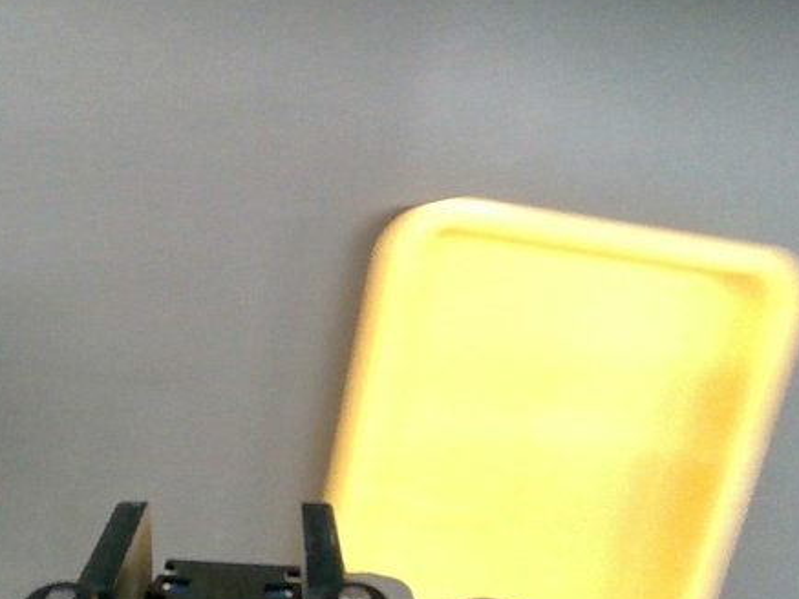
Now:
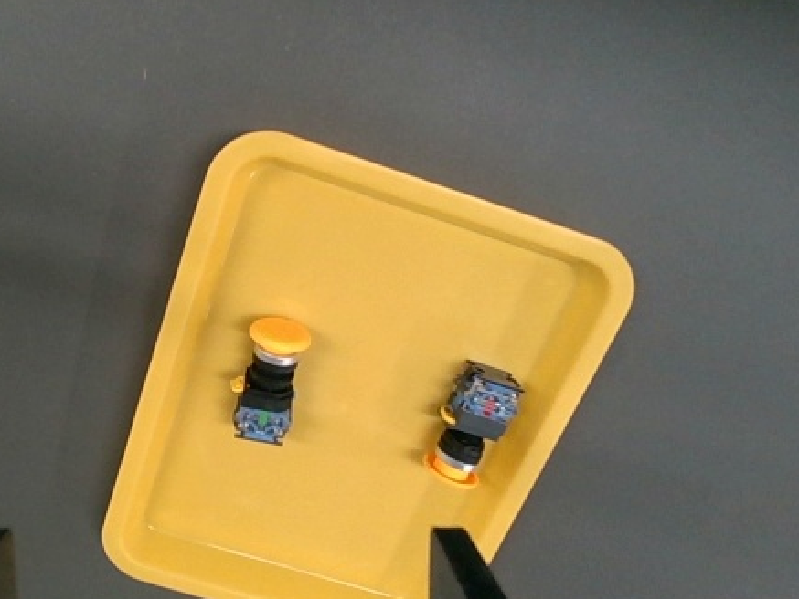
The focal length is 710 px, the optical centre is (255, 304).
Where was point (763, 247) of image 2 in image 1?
out of view
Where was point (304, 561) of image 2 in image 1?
out of view
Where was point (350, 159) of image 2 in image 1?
[529, 211]
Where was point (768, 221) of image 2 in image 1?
out of view
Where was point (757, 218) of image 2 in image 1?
out of view
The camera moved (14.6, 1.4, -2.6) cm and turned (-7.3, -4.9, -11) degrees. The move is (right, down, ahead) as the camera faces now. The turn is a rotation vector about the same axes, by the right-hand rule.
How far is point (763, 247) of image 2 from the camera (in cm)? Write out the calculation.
Same point in image 1: out of view, so can't triangulate
Estimated depth: about 43.5 cm
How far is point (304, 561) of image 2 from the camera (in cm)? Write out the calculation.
Same point in image 1: out of view, so can't triangulate
Estimated depth: about 53.2 cm
